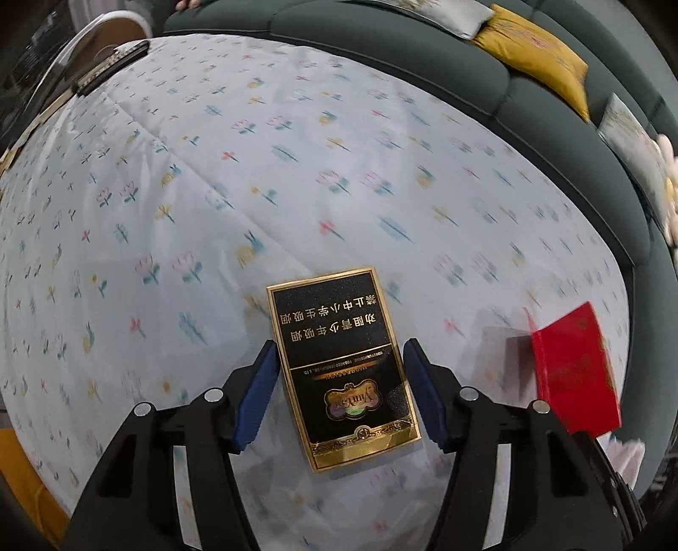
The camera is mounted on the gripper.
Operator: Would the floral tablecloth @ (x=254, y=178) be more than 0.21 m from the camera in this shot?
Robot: No.
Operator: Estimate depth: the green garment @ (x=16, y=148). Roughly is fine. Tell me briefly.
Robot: I can't see the green garment here.
